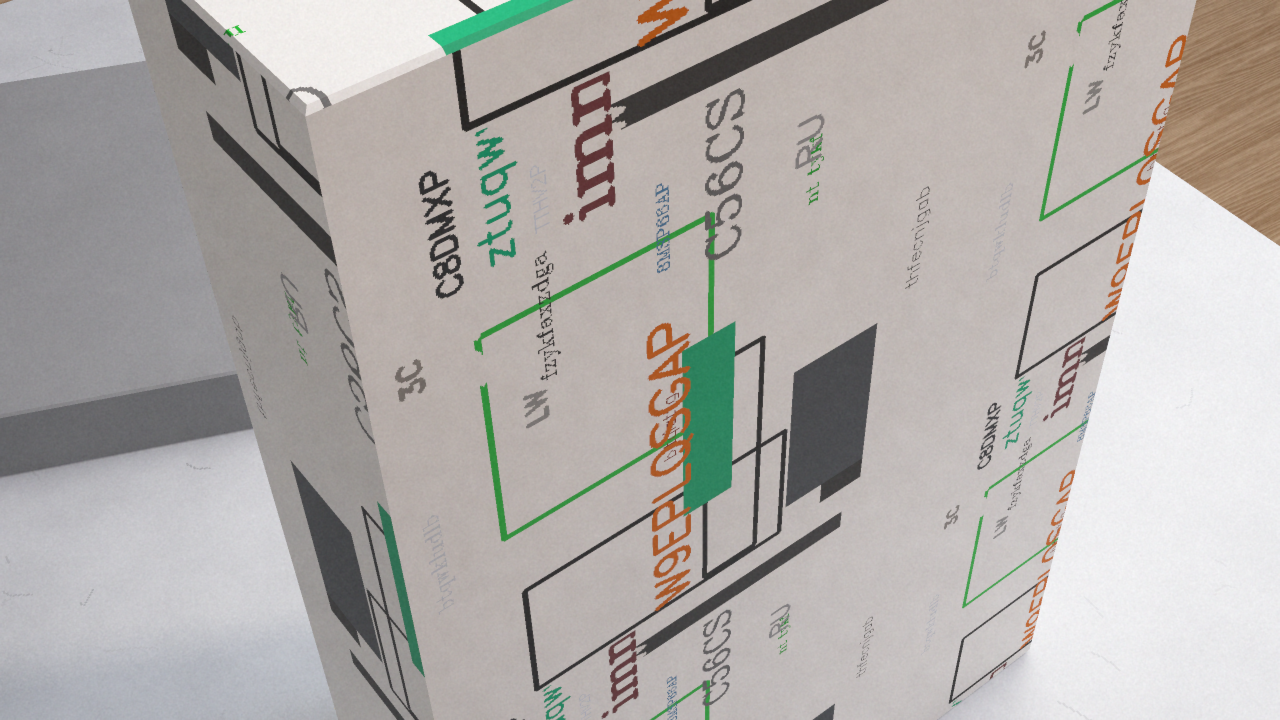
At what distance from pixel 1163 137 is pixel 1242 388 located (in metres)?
1.525

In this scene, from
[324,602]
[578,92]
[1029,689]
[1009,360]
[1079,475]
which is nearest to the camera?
[578,92]

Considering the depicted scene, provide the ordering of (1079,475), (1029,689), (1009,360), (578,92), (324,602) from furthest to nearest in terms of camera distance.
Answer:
(1079,475) → (1029,689) → (1009,360) → (324,602) → (578,92)

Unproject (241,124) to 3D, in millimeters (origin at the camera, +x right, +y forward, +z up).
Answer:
(-49, 196, 29)

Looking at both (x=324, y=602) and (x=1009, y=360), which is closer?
(x=324, y=602)

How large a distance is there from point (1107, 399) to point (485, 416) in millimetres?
318

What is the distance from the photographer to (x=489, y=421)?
0.742ft

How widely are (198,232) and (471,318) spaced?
5.4cm

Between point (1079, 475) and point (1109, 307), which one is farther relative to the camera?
point (1079, 475)

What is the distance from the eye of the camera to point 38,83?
1.925ft

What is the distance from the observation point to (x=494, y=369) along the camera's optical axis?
8.68 inches

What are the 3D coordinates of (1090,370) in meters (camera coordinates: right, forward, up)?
(0.099, 0.349, -0.002)

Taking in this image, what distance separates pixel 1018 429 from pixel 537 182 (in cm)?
17.2

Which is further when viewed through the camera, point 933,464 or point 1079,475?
point 1079,475

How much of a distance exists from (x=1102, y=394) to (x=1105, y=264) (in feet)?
0.597

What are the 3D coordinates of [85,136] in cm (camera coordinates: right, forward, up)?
(-19.7, 56.3, 7.9)

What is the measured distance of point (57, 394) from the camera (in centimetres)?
47.2

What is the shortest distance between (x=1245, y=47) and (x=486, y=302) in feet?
6.736

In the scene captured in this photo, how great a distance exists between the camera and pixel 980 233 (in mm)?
284

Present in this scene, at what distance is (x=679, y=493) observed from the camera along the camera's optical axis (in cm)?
27.0

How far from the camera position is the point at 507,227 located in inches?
8.10

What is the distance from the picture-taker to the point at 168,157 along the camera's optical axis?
0.553m

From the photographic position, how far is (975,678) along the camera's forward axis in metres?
0.415
